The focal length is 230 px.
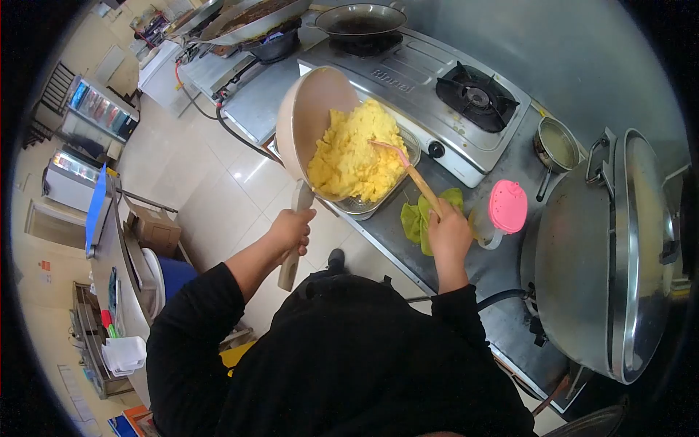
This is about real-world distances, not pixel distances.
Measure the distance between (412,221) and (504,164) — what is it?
0.351m

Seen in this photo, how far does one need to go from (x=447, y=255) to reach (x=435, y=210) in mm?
102

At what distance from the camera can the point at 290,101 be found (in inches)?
12.99

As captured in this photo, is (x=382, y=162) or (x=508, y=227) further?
(x=382, y=162)

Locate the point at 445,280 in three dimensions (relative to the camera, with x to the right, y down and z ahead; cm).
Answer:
(15.7, 10.4, 36.1)

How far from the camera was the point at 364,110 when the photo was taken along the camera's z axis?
51.3 cm

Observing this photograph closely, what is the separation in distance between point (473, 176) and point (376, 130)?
0.265 m

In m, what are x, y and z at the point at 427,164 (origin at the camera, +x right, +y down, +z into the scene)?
(0.193, -0.154, 0.575)

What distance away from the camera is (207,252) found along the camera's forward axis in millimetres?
1452

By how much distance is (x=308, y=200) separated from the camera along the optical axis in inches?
15.82

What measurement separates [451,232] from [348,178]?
255 mm

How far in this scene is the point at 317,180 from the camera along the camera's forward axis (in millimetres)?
515

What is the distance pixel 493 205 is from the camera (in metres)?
0.369

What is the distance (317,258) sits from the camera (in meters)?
1.468

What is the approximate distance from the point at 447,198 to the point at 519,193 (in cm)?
17.8

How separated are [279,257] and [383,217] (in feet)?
1.056

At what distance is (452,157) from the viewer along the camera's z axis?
0.504 meters

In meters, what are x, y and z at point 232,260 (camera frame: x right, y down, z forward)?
(-0.174, 0.055, 0.279)

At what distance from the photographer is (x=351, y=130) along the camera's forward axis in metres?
0.511
